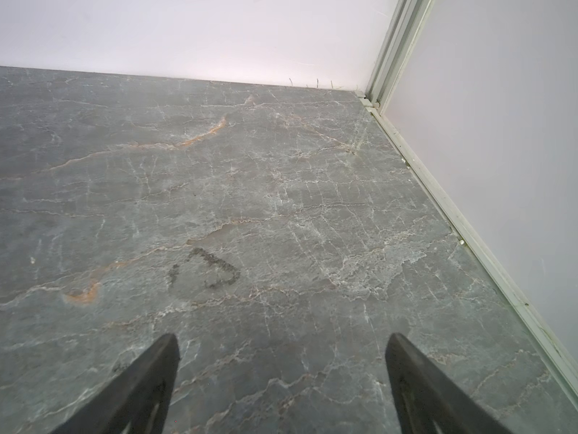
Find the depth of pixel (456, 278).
0.213 m
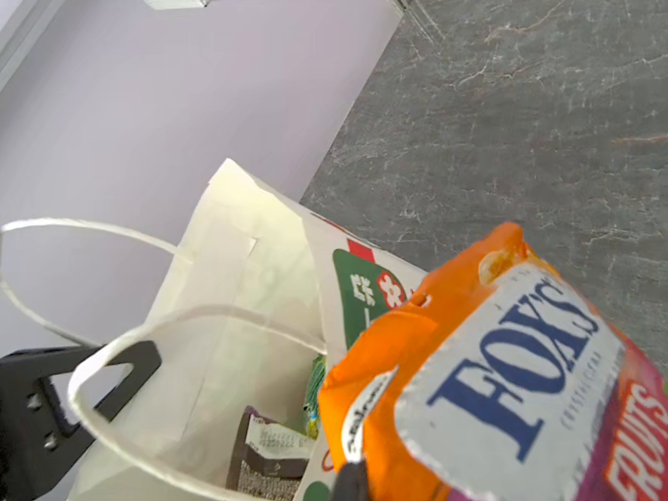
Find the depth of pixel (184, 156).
0.695 m
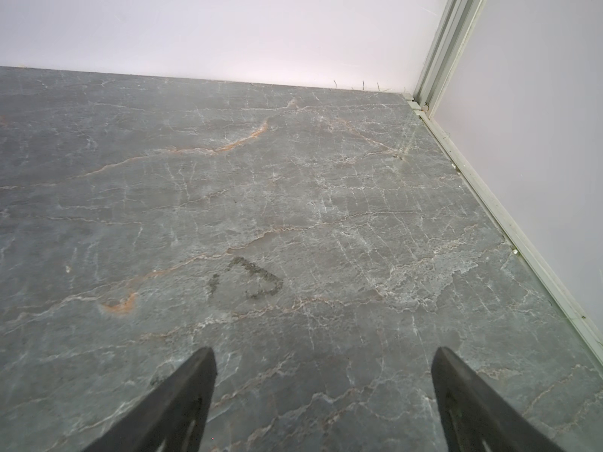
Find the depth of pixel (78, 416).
0.138 m
